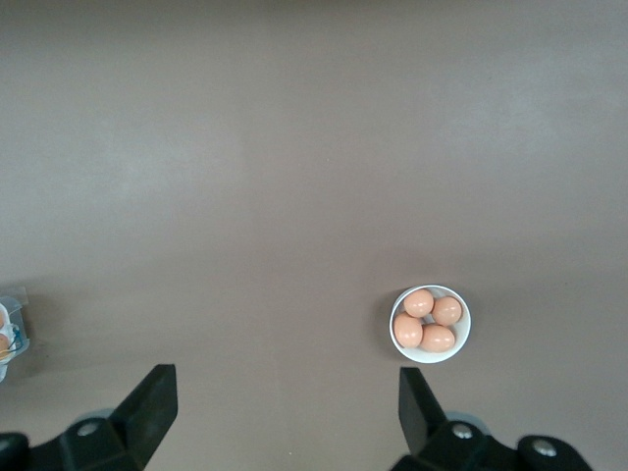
1. How big is the sideways gap from the hand to the orange-brown egg at (x=439, y=339), and which way?
194 mm right to line up with the orange-brown egg at (x=439, y=339).
2. Determine if the end effector, advanced 200 mm along its pointing direction, would still be short of the orange-brown egg at (x=439, y=339). (yes/no)
yes
